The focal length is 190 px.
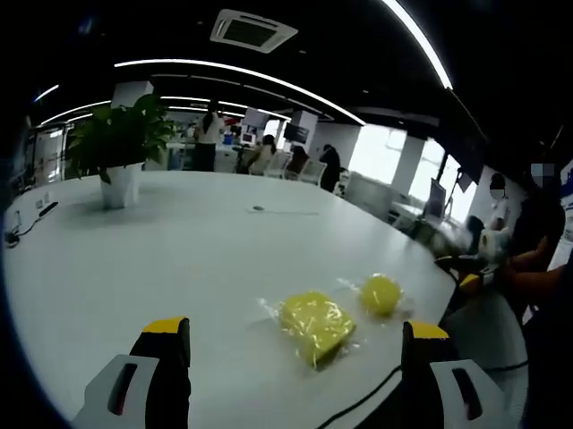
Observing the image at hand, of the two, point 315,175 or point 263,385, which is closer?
point 263,385

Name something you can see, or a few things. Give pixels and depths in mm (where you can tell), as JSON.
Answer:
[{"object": "square block", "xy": [314, 324], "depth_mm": 210}, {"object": "large white table", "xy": [178, 250], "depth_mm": 303}, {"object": "potted plant", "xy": [116, 153]}, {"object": "round block", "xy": [380, 294], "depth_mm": 302}]

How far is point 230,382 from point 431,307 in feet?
1.47

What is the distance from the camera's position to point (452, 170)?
281.2 centimetres

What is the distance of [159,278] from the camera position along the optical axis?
231mm

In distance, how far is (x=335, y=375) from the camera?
18.1cm

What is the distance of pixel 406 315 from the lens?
1.021 ft

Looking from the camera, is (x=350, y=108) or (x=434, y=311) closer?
(x=434, y=311)

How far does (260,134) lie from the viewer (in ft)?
10.22

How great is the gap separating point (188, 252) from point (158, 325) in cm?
26.2

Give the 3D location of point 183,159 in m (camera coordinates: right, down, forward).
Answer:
(-1.822, -1.187, 2.521)

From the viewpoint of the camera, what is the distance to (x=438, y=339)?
6.3 centimetres

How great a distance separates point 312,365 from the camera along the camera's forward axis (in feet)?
0.62

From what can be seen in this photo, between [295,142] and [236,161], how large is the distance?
1221mm

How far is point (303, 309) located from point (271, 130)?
6.57 m

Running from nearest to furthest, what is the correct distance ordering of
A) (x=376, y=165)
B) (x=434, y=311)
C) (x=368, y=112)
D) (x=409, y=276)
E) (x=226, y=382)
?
(x=226, y=382), (x=434, y=311), (x=409, y=276), (x=368, y=112), (x=376, y=165)

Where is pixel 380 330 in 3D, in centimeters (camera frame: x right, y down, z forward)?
(14.1, 16.4, 26.5)

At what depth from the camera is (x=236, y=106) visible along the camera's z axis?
17.016 feet
